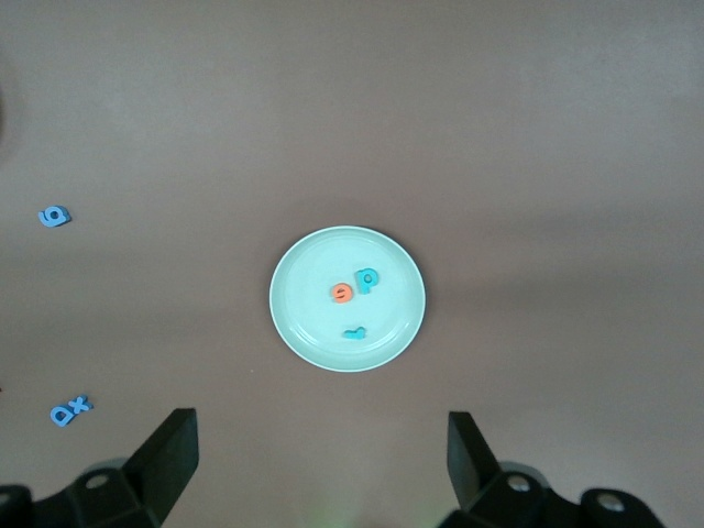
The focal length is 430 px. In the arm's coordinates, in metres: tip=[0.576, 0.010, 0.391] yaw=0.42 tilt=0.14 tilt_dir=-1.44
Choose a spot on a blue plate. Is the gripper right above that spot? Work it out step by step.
Blue plate: pixel (348, 292)
Spot straight below the gripper: (354, 238)
Offset right in the picture ≈ -0.010 m
Offset up in the picture ≈ -0.072 m
Picture right, in the arm's axes = (cos(yaw), sin(yaw)) = (cos(0.42), sin(0.42)) = (0.913, 0.408)
Picture up, in the arm's axes = (-sin(yaw), cos(yaw)) = (-0.408, 0.913)
Move = offset right * picture right + offset up * picture up = -0.010 * (0.913, 0.408) + (-0.072) * (-0.408, 0.913) = (0.020, -0.070) m
Goal = tip + move = (0.576, 0.010) + (0.020, -0.070) = (0.596, -0.060) m
Distance to move = sqrt(0.020^2 + (-0.070)^2) = 0.073 m
Lined up (within 0.02 m)? 0.073 >= 0.02, so no
